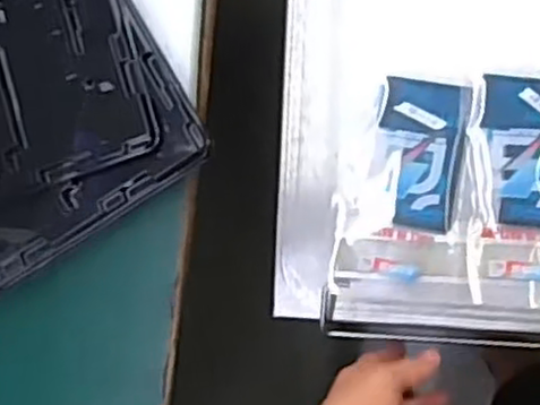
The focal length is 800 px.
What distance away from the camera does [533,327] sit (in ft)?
1.893

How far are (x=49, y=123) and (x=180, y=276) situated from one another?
0.474ft

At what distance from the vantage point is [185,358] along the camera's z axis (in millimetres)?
726

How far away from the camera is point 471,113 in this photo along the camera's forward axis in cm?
55.7

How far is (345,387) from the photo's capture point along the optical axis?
0.535 meters

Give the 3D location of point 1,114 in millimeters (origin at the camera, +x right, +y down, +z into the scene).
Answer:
(-188, -61, 563)

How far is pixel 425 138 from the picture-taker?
56.1cm

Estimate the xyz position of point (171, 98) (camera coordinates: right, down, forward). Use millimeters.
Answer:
(-67, -69, 544)

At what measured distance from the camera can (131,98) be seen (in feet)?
1.788

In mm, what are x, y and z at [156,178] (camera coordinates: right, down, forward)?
(-78, -16, 555)

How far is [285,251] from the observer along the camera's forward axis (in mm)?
608

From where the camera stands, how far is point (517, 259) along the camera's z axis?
1.786 feet

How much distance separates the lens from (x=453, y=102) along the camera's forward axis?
559 millimetres
